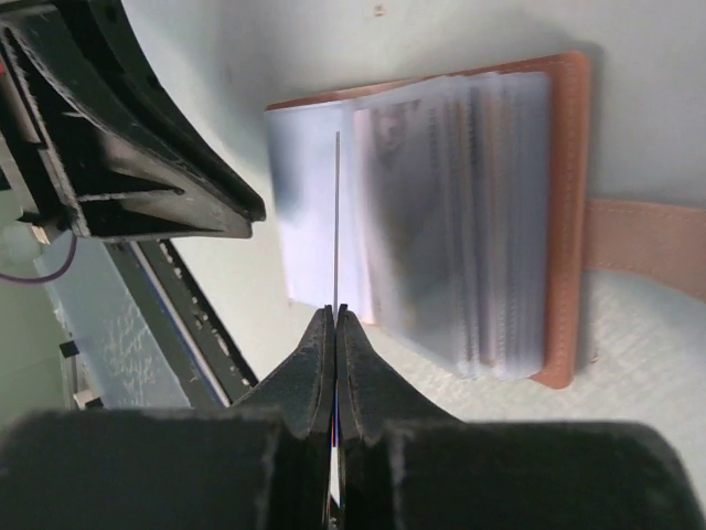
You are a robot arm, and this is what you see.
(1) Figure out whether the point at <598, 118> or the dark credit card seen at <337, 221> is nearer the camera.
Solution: The point at <598, 118>.
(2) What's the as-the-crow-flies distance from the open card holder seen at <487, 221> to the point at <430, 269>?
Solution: Approx. 29 mm.
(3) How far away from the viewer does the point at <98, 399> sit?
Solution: Approx. 783 mm.
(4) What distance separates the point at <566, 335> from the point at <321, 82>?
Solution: Approx. 145 mm.
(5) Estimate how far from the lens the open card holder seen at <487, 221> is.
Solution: Approx. 141 mm.
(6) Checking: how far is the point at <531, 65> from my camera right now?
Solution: Approx. 143 mm.
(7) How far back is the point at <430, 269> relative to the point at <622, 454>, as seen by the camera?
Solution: Approx. 130 mm.
